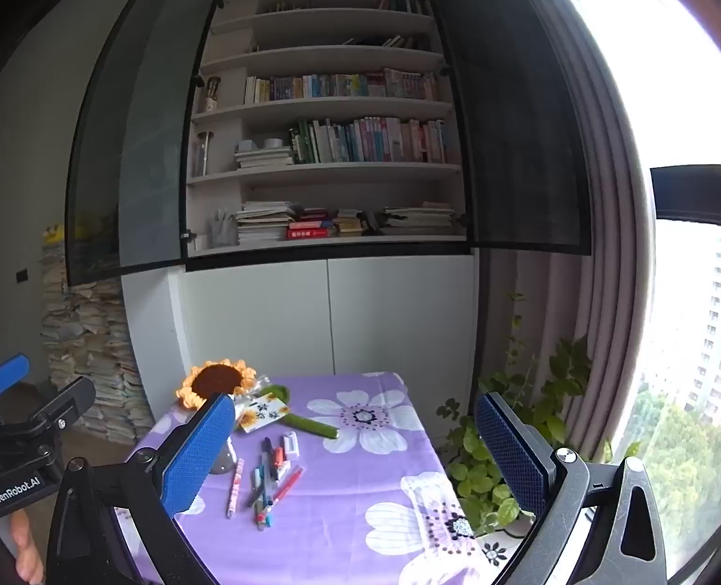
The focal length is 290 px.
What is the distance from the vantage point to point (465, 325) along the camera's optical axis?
3.302 feet

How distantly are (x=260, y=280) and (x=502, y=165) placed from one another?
85.7 centimetres

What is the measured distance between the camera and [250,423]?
48.5cm

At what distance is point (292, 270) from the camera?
2.965 ft

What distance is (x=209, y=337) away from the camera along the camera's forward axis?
904 mm

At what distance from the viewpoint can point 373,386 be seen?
2.278 ft

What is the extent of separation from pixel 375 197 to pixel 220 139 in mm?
691

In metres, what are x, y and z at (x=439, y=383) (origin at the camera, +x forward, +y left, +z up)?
(1.035, -0.307, -0.348)

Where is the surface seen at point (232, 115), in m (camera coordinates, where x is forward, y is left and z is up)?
(0.851, 0.473, 0.676)

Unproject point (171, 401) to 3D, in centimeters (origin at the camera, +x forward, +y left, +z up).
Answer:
(85.6, 71.9, -40.4)

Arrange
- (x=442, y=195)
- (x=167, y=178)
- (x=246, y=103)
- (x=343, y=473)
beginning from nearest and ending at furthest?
1. (x=343, y=473)
2. (x=167, y=178)
3. (x=246, y=103)
4. (x=442, y=195)

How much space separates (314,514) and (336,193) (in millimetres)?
1146

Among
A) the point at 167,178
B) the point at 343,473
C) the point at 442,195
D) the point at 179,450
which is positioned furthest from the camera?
the point at 442,195

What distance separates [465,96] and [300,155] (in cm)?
68.4

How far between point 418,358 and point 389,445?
1.859 feet

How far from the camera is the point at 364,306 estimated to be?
949 millimetres

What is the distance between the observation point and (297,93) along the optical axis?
3.131 ft

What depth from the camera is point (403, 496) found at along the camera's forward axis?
1.098 ft

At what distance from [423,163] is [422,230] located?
259 millimetres

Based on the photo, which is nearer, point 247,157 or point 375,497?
point 375,497

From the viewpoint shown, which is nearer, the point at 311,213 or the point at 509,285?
the point at 509,285

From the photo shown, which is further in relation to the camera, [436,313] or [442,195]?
[442,195]

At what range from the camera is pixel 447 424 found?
1.07 m
